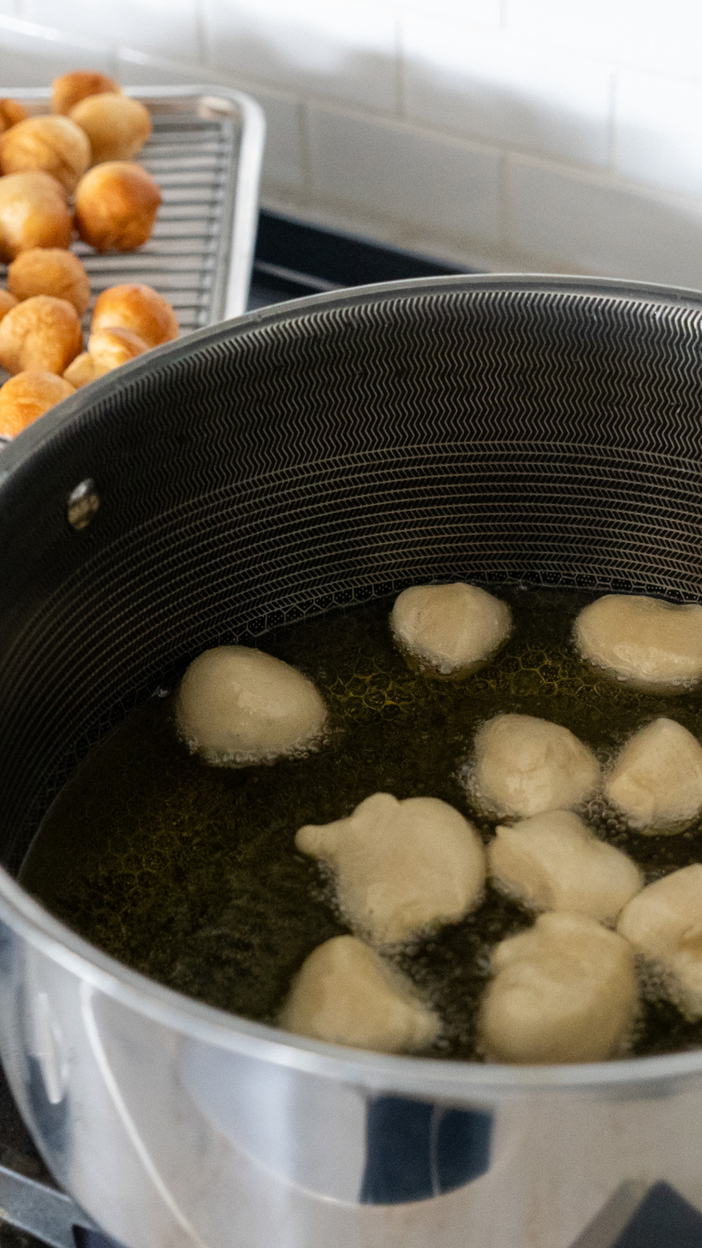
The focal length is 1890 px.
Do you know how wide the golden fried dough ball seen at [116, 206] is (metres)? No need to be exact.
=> A grasp on the golden fried dough ball seen at [116, 206] requires a jaw opening of about 0.05 metres.
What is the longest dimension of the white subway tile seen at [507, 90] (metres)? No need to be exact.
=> In the real world, the longest dimension of the white subway tile seen at [507, 90] is about 0.13 metres.
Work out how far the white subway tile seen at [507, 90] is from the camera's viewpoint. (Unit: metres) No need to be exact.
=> The range from the camera to the white subway tile seen at [507, 90] is 1.12 metres.
